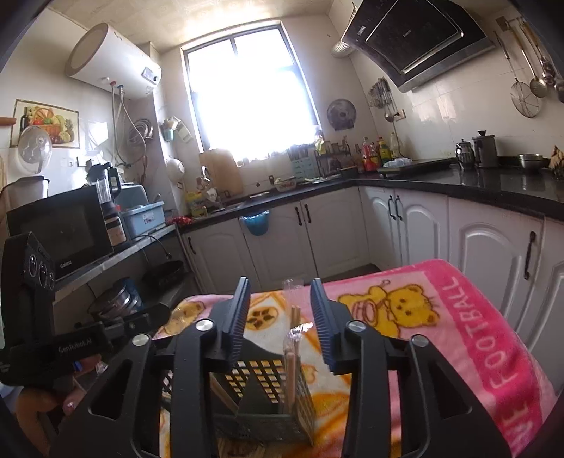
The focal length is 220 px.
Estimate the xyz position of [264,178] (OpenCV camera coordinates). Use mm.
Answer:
(-137, -469, 1882)

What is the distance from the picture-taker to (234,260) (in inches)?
57.07

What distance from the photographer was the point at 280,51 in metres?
1.70

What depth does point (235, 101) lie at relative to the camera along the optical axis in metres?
1.80

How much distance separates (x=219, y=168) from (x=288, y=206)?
83.1 centimetres

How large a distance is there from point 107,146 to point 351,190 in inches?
70.37

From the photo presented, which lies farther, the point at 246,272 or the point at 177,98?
the point at 177,98

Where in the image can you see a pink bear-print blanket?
(458, 317)

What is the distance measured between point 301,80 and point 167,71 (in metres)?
1.43

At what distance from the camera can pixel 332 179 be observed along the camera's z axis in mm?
1522

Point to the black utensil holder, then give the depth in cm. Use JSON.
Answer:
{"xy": [268, 391], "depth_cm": 21.9}

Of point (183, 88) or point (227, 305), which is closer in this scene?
point (227, 305)

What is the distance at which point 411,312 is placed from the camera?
343 millimetres

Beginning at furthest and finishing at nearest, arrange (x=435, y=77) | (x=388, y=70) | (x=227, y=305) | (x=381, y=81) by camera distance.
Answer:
(x=381, y=81), (x=388, y=70), (x=435, y=77), (x=227, y=305)

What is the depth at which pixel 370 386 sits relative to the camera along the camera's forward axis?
48mm

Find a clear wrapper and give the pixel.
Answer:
(293, 352)

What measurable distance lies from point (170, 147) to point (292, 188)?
1145 mm

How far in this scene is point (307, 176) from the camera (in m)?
1.85

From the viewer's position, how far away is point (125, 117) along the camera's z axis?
1239 mm

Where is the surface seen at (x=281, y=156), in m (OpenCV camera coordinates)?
(0.013, -0.668, 1.850)
